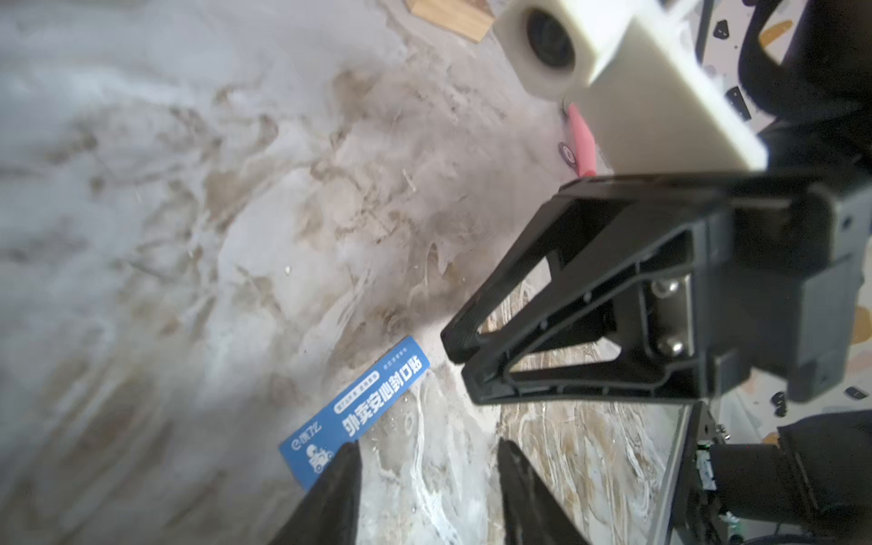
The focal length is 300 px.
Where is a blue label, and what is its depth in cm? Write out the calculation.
Pixel: (343, 421)
Edges: (339, 394), (371, 426)
Apparent size = √((371 - 339)² + (426 - 394)²) = 45 px
Physical size ≈ 2.0 cm
Depth = focal length · physical size / apparent size = 300 · 2.0 / 45 = 13.3 cm
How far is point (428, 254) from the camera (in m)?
0.201
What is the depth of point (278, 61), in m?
0.182
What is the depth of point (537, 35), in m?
0.091
